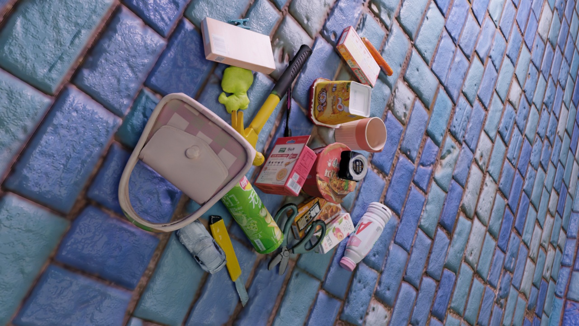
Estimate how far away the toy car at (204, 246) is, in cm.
80.9
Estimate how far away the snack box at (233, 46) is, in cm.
84.8
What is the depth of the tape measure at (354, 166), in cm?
93.3
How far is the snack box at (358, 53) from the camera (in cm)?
109.9
